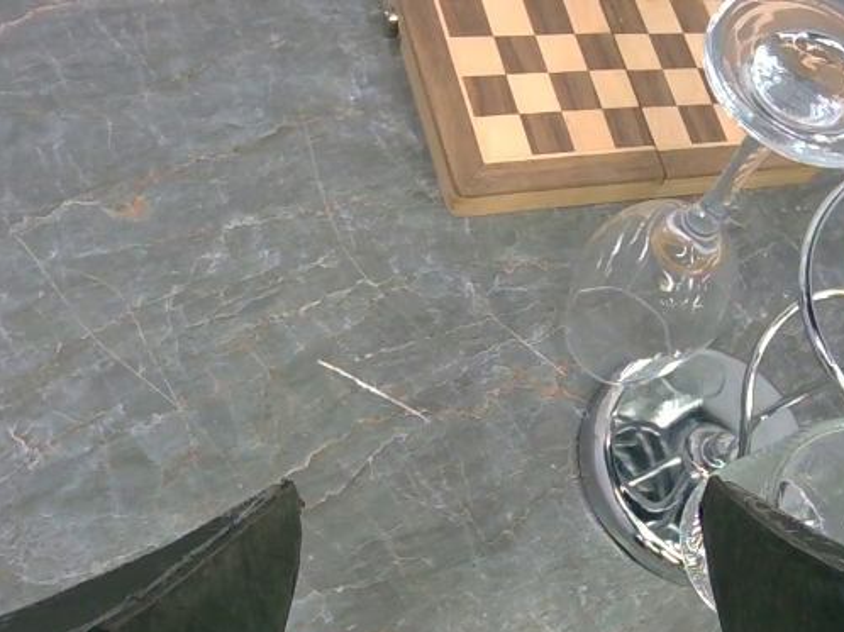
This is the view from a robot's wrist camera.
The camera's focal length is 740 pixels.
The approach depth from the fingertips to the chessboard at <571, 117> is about fourteen inches.
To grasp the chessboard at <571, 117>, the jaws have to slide right.
